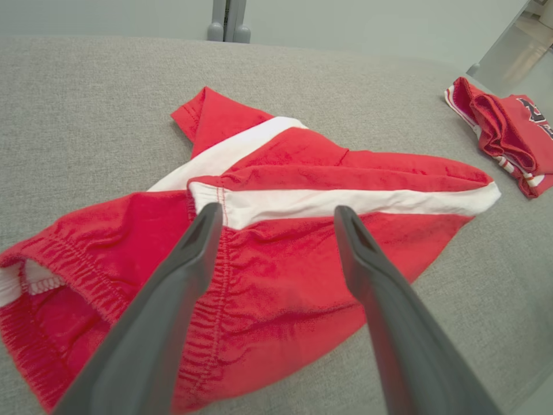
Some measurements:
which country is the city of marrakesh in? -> marrakesh is in morocco.
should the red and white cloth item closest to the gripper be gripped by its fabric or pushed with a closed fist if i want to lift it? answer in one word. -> gripped
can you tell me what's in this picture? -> a crumpled red piece of clothing with white stripes lies on a grey surface in front of two gripper fingers, with a folded red and white cloth item off to the upper right.
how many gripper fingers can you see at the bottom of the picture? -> there are two gripper fingers.
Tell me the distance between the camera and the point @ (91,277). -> roughly 11.8 centimeters
